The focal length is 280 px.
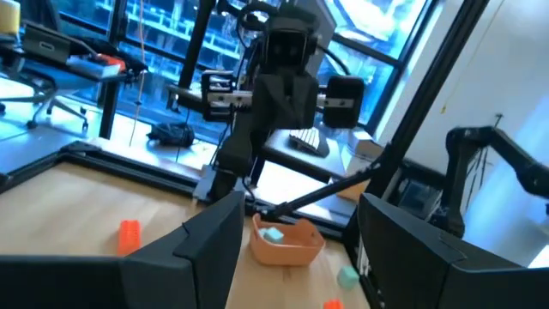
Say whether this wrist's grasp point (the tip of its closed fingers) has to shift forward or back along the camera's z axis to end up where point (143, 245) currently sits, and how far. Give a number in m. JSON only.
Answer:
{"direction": "forward", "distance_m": 0.385}

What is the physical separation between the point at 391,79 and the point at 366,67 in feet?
1.17

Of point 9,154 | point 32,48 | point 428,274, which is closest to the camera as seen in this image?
point 428,274

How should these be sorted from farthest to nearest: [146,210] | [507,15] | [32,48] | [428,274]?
[507,15] > [32,48] > [146,210] > [428,274]

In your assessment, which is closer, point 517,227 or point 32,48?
point 32,48

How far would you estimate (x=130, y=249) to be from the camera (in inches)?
18.22

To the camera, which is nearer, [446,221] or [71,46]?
[446,221]

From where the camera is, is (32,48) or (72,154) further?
(32,48)

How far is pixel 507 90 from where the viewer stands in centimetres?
300.7

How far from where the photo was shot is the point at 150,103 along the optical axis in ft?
10.88

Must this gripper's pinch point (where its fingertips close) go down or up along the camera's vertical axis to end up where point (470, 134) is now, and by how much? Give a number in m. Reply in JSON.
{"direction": "up", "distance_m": 0.078}

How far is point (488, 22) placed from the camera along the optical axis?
2793mm

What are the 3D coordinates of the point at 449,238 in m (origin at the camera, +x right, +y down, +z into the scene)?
(0.043, 0.020, 0.068)

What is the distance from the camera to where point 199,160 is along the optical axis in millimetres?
2933

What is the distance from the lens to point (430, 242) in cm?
6.6

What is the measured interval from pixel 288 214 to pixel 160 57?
10.351 feet

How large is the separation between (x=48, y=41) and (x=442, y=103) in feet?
11.32

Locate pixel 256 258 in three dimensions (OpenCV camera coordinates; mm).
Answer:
(-43, 208, 567)

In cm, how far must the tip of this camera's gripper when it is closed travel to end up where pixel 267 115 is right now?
24.1

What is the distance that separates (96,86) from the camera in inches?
124.19

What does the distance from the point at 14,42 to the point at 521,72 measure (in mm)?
4401

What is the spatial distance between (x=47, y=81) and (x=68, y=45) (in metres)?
1.17

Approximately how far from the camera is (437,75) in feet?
1.97

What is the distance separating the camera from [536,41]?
111.79 inches

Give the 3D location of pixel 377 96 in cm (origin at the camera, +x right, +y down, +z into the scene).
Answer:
(130.7, -78.6, 359.0)

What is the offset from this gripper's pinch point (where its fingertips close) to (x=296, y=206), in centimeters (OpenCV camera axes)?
(3.9, 10.7, 60.1)

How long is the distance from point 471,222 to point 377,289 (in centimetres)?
330.9
